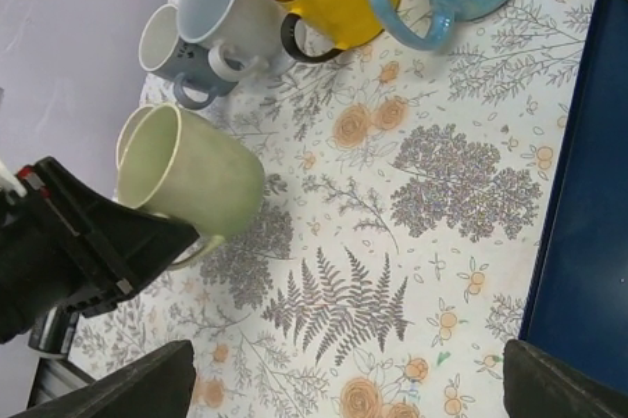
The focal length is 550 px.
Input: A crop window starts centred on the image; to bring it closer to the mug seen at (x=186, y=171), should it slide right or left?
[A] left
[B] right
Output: A
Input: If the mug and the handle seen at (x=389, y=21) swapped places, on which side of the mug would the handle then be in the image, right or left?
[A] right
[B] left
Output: B
